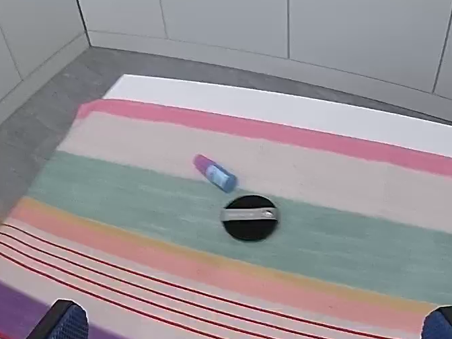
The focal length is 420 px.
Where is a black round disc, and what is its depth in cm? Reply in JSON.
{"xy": [259, 228], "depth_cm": 40.6}
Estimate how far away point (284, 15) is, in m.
1.169
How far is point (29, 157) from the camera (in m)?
1.190
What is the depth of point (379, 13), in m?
1.037
